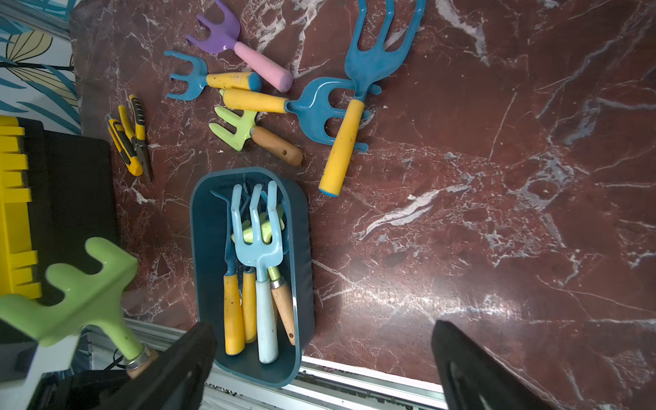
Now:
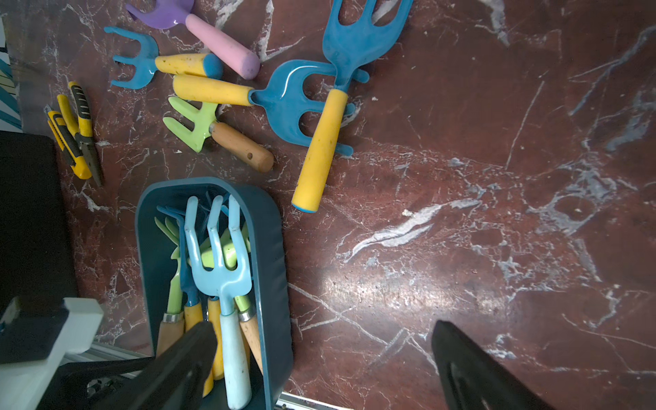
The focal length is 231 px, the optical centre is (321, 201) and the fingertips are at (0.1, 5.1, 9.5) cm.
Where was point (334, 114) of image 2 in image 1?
[353, 119]
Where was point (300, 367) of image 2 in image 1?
[320, 332]
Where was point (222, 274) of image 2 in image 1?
[260, 248]
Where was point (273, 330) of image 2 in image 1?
[300, 296]
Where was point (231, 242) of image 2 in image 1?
[268, 221]
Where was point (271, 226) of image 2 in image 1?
[301, 208]
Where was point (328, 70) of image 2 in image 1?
[348, 85]
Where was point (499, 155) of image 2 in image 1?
[484, 149]
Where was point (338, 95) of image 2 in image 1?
[356, 104]
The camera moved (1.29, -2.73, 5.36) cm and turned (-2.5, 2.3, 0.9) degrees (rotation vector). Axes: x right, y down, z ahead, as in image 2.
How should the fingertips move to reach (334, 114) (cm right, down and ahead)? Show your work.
Same point in image 1: (353, 119)
Lens distortion: small
With the camera's turn undone = (353, 119) rotated by (2.5, -2.3, -0.9) degrees = (343, 107)
Shift in x = 343 - 334 = 9 px, too small to triangulate
Depth ≈ 20.0 cm
Right of the camera ≈ 1.1 cm
Down from the camera ≈ -7.0 cm
Offset = (right, down, depth) - fingertips = (1.1, -7.0, 20.0) - (0.1, 5.1, 9.5) = (1.0, -12.1, 10.5) cm
Would the fingertips close on that exact spot? no
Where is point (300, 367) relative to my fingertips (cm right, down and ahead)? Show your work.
Same point in image 1: (320, 332)
Lens distortion: small
With the camera's turn undone = (320, 332) rotated by (2.5, -2.3, -0.9) degrees = (313, 319)
Shift in y = 319 - 367 = -48 px
Pixels from centre = 319 - 201 = 118 px
Depth = (focal length * move down - pixels from centre * move ahead) / shift = (231 * (-2.73) - 118 * 5.36) / (-48) = (-630.63 - 632.48) / (-48) = -1263.11 / (-48) = 26.3 cm
Right of the camera ≈ -2.5 cm
Down from the camera ≈ 17.7 cm
Offset = (right, down, depth) - fingertips = (-2.5, 17.7, 26.3) - (0.1, 5.1, 9.5) = (-2.6, 12.6, 16.8) cm
Would the fingertips close on that exact spot? no
